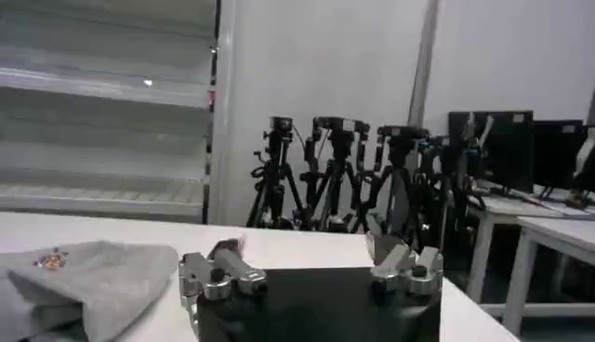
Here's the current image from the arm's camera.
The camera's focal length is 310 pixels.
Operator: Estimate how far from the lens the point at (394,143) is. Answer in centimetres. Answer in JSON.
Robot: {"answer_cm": 133.2}
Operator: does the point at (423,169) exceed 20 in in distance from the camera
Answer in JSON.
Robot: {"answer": true}
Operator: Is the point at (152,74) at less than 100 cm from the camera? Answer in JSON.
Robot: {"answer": false}
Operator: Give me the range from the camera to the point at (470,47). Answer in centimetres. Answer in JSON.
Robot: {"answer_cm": 180.6}
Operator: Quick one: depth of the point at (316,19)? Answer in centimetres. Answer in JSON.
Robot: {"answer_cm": 162.8}
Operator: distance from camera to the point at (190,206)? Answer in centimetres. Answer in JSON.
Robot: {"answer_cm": 103.8}
